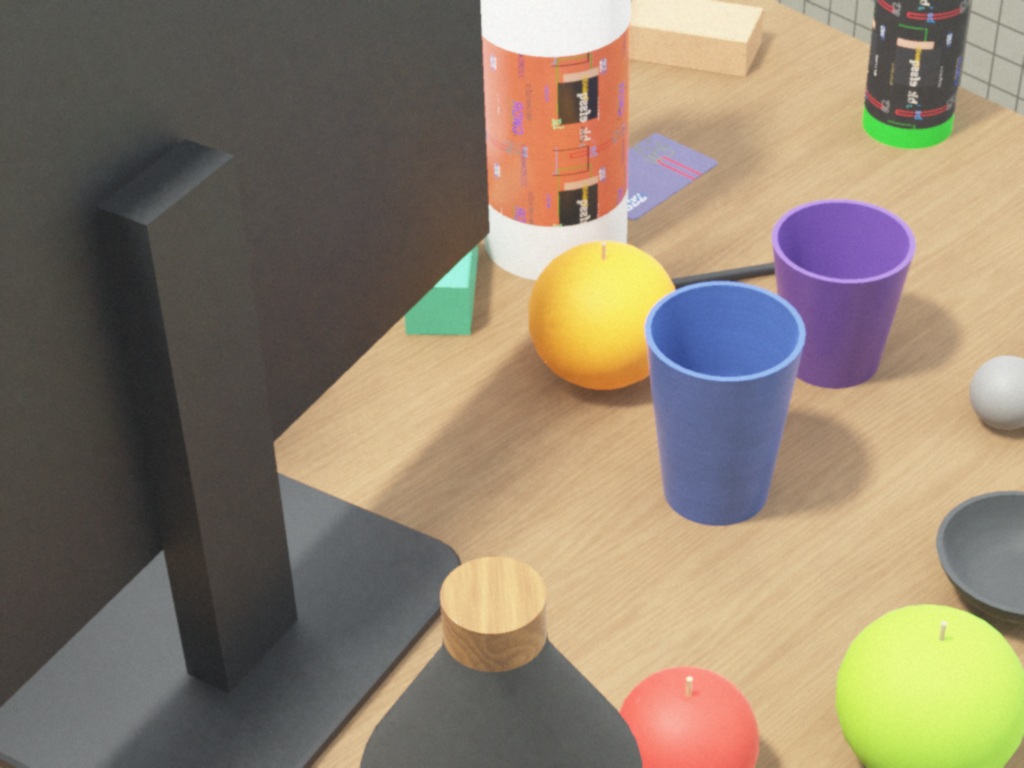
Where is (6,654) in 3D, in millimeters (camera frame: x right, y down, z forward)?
(-208, 111, 810)

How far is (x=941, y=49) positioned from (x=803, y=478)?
0.343m

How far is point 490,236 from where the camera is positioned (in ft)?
3.910

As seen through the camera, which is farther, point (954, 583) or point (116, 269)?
point (954, 583)

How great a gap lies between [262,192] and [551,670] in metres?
0.357

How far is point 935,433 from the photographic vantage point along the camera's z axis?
3.512ft

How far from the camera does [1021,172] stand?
125.9 cm

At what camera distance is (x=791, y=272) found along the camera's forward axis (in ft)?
3.458

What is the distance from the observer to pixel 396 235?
97.9 centimetres

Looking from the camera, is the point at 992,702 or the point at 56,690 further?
the point at 56,690

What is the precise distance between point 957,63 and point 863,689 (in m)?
0.539

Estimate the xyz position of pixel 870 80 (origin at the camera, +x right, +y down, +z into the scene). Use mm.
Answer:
(232, -196, 1276)

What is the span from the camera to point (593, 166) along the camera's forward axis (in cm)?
113.7

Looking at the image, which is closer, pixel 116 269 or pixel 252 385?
pixel 116 269

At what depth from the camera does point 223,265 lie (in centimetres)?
80.8

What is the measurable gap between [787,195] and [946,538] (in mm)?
334

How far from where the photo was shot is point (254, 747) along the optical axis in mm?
902
